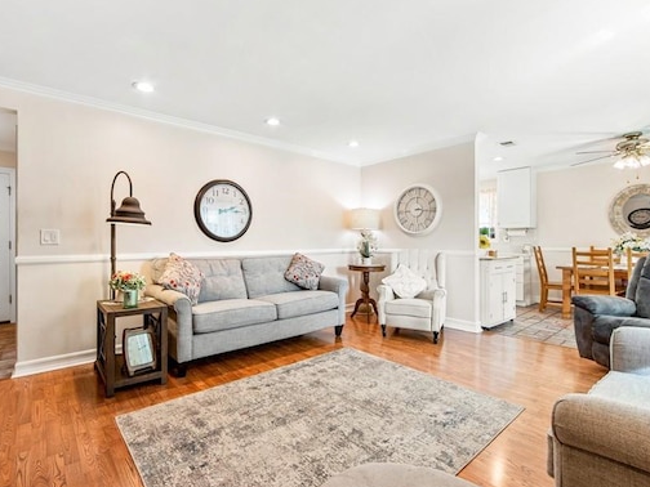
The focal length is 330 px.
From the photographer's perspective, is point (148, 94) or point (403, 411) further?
point (148, 94)

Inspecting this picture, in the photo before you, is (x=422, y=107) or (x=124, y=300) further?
(x=422, y=107)

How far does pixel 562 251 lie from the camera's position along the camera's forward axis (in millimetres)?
5849

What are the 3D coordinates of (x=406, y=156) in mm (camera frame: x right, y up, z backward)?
(1120, 1216, -4769)

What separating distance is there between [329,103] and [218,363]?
2609mm

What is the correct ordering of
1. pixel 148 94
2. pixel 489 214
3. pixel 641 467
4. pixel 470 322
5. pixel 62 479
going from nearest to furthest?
pixel 641 467, pixel 62 479, pixel 148 94, pixel 470 322, pixel 489 214

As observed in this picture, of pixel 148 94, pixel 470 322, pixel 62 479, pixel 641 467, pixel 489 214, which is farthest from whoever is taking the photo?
pixel 489 214

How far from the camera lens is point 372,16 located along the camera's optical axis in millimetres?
1930

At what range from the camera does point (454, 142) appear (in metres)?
4.24

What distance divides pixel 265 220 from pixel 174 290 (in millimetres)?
1596

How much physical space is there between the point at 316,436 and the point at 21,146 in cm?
313

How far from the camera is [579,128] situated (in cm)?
398

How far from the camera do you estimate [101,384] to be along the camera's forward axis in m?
2.42

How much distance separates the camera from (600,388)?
156 cm

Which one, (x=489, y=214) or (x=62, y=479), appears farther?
(x=489, y=214)

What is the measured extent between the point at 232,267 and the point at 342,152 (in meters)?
2.37

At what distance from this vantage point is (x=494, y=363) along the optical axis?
3078 mm

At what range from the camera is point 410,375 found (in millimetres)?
2740

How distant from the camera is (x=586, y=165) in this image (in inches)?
221

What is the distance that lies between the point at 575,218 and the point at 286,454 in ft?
19.9

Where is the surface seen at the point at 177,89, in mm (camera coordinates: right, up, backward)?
(-1257, 1301, -2733)

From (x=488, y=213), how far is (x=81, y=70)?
21.8 feet

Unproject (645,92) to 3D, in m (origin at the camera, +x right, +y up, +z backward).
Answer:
(2.70, 1.28, -3.05)
